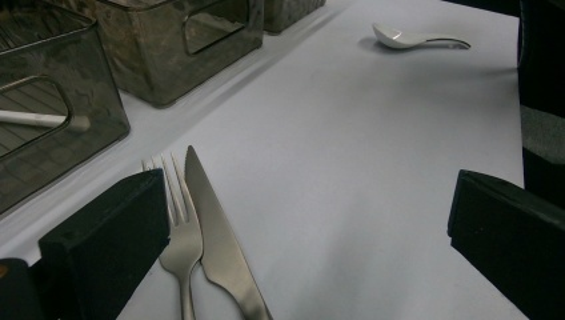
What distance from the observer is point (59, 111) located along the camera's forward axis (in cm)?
21.6

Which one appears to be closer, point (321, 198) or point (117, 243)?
point (117, 243)

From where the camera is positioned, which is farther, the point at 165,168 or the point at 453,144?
the point at 453,144

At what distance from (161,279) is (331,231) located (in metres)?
0.093

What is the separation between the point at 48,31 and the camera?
19.2 cm

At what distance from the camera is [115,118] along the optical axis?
0.192 metres

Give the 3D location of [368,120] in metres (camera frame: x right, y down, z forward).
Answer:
(0.073, -0.032, 0.241)

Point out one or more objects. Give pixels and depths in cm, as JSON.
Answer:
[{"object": "white ceramic spoon", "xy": [417, 38], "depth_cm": 34.2}, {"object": "glossy metal fork", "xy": [179, 231], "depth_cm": 15.8}, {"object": "matt white mat", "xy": [372, 154], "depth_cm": 21.3}]

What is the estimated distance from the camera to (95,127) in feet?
0.596

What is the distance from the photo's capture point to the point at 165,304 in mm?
133

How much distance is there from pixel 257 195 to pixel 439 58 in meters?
0.286

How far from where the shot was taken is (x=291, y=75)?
0.281 meters

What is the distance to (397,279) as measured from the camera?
14.9 cm

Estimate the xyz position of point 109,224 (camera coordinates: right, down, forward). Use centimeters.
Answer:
(-3.6, 1.4, 6.1)

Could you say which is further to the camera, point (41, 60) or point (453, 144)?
point (453, 144)

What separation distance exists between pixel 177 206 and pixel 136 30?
117mm

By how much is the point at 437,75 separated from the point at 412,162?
14.8 cm

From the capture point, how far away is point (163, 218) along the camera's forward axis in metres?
0.081
